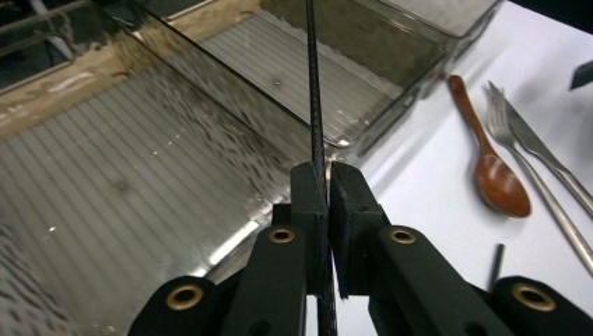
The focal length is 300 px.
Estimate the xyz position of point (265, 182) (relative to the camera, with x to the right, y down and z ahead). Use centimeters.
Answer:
(-2.4, 1.1, 23.3)

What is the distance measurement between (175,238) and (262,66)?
20.9 centimetres

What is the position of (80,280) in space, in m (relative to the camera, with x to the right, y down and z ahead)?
(-0.151, 0.078, 0.210)

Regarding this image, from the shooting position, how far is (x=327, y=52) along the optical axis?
358mm

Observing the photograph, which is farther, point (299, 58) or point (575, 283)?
point (299, 58)

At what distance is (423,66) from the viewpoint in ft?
0.98

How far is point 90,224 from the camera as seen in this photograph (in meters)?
0.23

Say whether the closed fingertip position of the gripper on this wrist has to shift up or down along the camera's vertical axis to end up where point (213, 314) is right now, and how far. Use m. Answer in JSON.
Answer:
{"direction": "down", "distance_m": 0.018}

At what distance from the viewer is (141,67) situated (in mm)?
276

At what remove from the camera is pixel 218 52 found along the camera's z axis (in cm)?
35.2

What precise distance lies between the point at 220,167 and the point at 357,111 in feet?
0.49

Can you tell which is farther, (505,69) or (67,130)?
(505,69)

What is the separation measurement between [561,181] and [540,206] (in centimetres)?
4.1

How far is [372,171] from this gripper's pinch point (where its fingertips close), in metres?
0.17

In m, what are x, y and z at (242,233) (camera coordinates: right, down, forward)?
(-0.042, 0.050, 0.236)

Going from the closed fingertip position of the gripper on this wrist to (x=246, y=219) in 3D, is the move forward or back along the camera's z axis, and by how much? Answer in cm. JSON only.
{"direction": "forward", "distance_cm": 12.9}

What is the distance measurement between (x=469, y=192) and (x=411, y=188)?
53 mm

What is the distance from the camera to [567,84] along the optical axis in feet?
1.19

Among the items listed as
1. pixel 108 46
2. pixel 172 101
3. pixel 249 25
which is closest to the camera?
pixel 172 101

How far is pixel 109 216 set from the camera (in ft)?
0.77

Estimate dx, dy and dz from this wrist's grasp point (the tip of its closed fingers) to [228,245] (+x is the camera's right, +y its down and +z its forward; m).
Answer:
(-0.061, 0.051, 0.117)

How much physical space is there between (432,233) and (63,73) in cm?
35.9

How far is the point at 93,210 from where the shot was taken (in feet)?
0.78

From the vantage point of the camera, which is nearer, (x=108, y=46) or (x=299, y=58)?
(x=108, y=46)

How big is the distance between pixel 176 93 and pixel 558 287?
0.34m

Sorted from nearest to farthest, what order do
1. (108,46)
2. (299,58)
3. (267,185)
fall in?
(267,185) → (108,46) → (299,58)

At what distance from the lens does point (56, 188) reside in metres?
0.24
